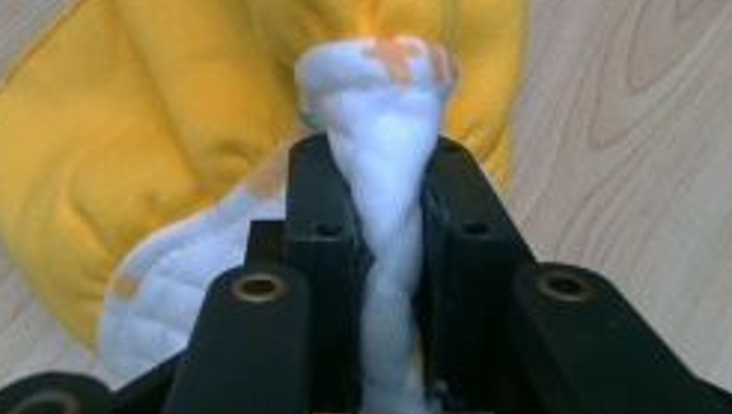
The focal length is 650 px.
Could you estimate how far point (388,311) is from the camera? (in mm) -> 87
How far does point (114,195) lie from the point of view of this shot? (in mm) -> 137
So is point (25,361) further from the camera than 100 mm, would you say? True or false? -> True
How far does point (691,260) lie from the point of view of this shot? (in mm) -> 221
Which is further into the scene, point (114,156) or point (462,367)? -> point (114,156)
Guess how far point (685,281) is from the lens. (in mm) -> 219
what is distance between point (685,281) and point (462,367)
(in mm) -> 162
